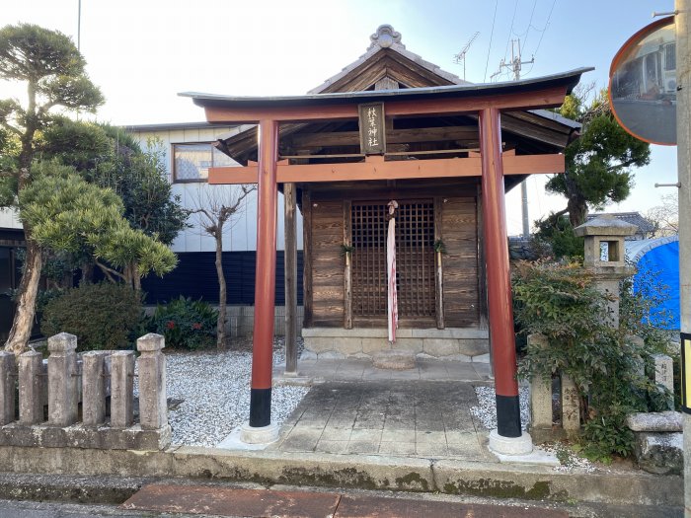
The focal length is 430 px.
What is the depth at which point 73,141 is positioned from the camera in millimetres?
6898

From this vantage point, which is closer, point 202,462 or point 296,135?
point 202,462

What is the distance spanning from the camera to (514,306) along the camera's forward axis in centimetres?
755

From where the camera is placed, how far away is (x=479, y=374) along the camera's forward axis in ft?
23.7

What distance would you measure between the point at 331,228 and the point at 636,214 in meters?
20.5

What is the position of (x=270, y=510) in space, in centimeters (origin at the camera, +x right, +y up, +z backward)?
(-64, -216, -370)

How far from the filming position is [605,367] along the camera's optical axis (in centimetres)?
408

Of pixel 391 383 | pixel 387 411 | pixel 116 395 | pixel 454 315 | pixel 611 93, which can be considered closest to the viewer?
pixel 611 93

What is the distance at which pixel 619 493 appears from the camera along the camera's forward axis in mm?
3793

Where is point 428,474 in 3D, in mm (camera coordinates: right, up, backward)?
(781, -2015, -4039)

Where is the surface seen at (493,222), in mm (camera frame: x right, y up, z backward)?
(1537, 380, -4492)

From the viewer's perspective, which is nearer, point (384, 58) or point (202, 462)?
point (202, 462)

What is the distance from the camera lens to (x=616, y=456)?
4.09 metres

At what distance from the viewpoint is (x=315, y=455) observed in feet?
14.2

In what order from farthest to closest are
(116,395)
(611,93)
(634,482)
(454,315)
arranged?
1. (454,315)
2. (116,395)
3. (634,482)
4. (611,93)

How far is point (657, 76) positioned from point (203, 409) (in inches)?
234

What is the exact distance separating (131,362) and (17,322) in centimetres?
368

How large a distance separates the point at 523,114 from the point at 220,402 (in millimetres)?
6061

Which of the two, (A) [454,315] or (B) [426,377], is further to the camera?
(A) [454,315]

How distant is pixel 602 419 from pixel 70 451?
5403 mm

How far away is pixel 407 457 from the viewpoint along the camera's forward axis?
425cm

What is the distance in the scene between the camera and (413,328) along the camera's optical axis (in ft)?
27.9

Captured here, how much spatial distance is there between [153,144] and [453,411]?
10.3 m
